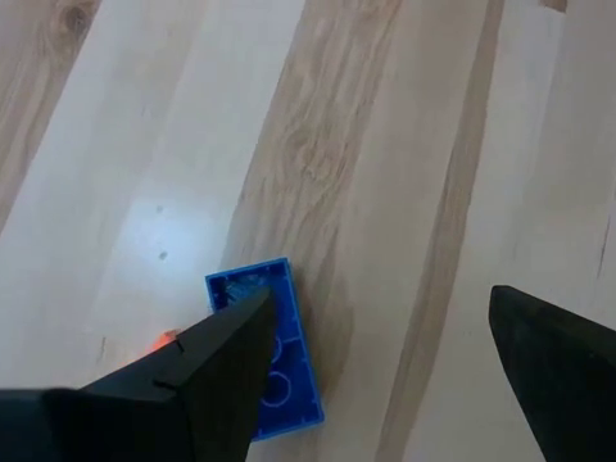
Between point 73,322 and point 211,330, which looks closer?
point 211,330

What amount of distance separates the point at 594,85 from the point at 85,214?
0.262 m

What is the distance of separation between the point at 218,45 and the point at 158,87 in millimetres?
35

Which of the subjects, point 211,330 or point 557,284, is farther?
point 557,284

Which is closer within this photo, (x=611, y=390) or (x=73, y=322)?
(x=611, y=390)

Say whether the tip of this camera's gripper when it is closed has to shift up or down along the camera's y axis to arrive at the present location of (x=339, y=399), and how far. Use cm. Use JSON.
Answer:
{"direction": "down", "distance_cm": 5.4}

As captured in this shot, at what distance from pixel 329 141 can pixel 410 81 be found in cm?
5.3

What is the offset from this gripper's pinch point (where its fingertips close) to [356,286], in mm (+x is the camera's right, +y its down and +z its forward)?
(3, 5, 80)

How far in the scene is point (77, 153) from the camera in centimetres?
18.9

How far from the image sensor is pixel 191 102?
0.196 m

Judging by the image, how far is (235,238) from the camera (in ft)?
0.618

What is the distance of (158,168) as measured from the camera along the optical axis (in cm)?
19.1

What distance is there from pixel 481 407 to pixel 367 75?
0.167 metres

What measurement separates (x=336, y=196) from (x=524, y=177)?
0.096m

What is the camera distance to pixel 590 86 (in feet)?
0.693

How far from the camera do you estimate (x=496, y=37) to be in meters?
0.211

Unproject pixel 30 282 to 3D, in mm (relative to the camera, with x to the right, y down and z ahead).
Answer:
(-114, 22, 181)

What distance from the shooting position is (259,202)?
19.1 cm

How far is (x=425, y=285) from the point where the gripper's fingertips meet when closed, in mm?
90

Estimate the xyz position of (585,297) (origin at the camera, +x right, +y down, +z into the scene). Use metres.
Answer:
(0.138, 0.033, 0.194)

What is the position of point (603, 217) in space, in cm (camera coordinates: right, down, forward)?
(15.3, -0.7, 20.1)

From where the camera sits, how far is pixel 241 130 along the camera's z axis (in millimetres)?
195

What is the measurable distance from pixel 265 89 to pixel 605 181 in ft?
0.591

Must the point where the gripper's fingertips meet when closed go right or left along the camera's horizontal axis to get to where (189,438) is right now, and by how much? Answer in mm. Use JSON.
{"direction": "left", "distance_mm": 37}

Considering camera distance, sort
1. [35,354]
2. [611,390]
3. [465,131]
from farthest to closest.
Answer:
[465,131] → [35,354] → [611,390]

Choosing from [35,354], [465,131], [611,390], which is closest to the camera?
[611,390]

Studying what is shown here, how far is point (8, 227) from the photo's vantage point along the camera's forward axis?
183 mm
